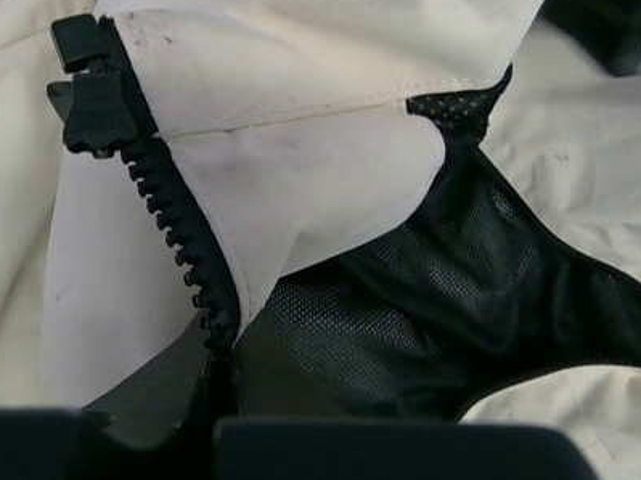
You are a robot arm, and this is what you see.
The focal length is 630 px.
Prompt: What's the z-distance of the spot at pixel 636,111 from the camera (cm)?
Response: 36.4 centimetres from the camera.

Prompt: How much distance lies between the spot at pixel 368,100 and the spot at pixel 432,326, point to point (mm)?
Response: Close to 249 millimetres.

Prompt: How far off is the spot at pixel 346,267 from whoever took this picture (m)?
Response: 0.353 metres from the camera.

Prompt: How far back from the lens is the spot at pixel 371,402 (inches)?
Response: It's roughly 14.3 inches from the lens.

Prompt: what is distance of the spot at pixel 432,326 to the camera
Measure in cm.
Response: The depth is 38.1 centimetres.

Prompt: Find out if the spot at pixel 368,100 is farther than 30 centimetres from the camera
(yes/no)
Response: no

